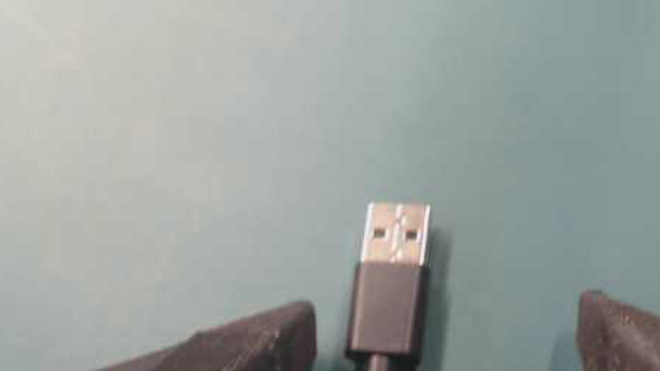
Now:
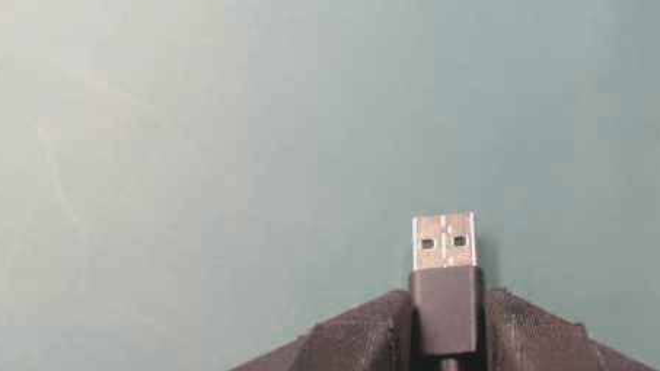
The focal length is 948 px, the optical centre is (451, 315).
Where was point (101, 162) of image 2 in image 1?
out of view
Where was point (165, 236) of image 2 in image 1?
out of view
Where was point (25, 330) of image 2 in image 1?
out of view
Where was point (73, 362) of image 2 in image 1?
out of view
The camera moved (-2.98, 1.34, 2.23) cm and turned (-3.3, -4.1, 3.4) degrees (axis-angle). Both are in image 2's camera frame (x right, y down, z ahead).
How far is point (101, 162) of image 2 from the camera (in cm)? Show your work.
In image 1: out of view, so can't triangulate
Depth by eye ≈ 16.7 cm
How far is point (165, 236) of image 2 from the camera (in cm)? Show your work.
In image 1: out of view, so can't triangulate
Depth by eye ≈ 16.0 cm
